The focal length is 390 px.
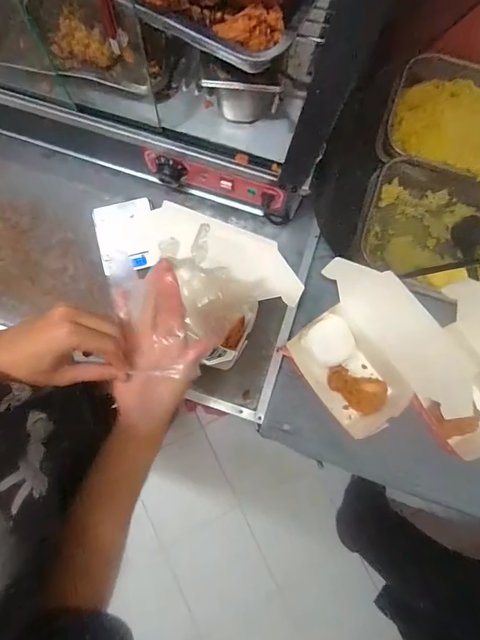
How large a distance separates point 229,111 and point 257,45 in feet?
0.452

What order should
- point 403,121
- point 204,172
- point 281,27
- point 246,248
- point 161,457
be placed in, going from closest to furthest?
point 281,27
point 246,248
point 204,172
point 403,121
point 161,457

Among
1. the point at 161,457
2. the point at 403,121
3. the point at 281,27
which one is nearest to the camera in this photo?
the point at 281,27

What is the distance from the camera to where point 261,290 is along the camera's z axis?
1.907ft

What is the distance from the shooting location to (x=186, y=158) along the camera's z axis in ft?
1.950

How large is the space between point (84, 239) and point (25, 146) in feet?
0.719

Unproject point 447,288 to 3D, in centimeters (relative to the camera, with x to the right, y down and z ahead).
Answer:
(31.7, -4.9, 61.3)

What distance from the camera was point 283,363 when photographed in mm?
645

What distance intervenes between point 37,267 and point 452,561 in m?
1.300

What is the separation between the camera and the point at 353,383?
2.045 ft

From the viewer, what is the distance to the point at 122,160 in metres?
0.678

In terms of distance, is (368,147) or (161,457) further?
(161,457)

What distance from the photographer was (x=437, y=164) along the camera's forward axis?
65.7 centimetres

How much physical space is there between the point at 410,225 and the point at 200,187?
0.376 m

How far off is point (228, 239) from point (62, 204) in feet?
1.155

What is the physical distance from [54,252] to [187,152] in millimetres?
301

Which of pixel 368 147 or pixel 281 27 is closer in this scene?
pixel 281 27

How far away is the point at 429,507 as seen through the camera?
1.413 m

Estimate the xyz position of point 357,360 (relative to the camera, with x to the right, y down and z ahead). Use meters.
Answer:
(0.195, 0.067, 0.658)

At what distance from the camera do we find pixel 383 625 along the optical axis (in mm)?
1404

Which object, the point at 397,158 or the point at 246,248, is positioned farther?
the point at 397,158

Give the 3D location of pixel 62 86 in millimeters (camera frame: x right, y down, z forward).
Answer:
(-270, -356, 568)

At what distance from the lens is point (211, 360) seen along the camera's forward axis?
23.44 inches
